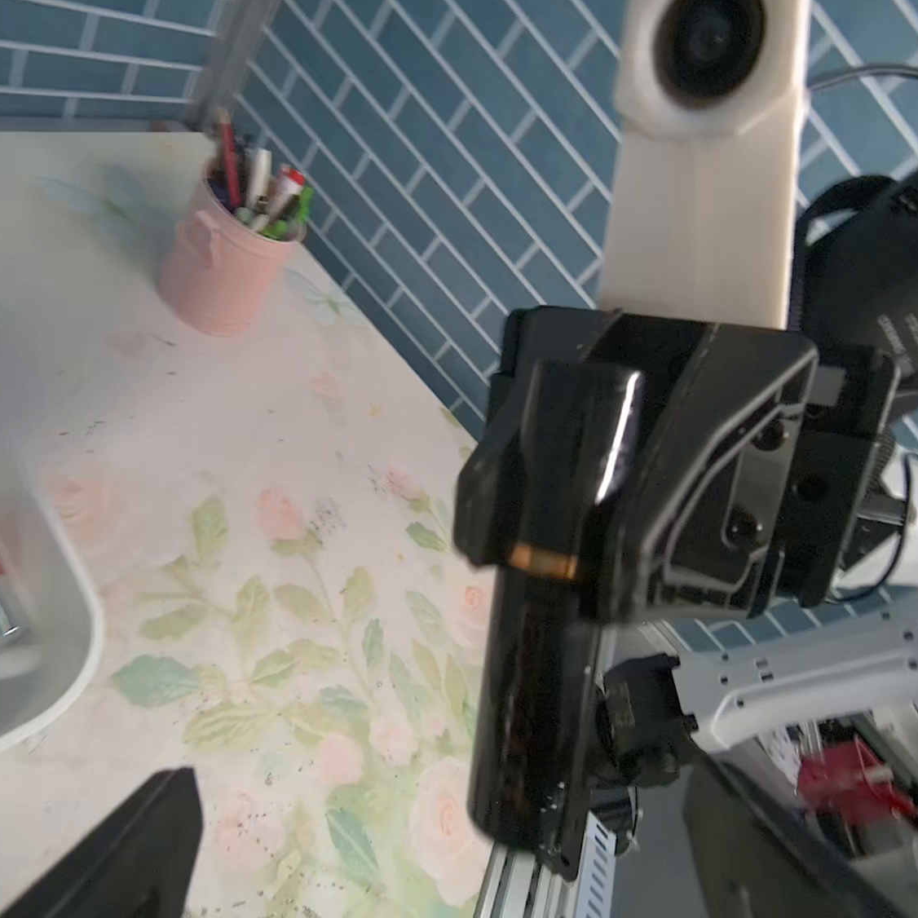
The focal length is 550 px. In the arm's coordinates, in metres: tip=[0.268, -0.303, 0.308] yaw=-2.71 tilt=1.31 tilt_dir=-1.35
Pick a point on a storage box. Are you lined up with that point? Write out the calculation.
Storage box: at (81, 618)
Spot straight below the gripper: (441, 774)
Error right in the picture: about -0.051 m
Error up in the picture: about 0.112 m
Picture right, in the arm's axes = (cos(yaw), sin(yaw)) = (cos(-2.71), sin(-2.71)) = (-0.908, -0.418)
Picture up, in the arm's axes = (-sin(yaw), cos(yaw)) = (0.418, -0.908)
Move = error right * picture right + error up * picture up = -0.051 * (-0.908, -0.418) + 0.112 * (0.418, -0.908) = (0.093, -0.080) m
Goal = tip + move = (0.268, -0.303) + (0.093, -0.080) = (0.361, -0.383) m
Distance to move = sqrt(0.093^2 + (-0.080)^2) = 0.123 m
Lined up (within 0.02 m)? 0.123 >= 0.02, so no
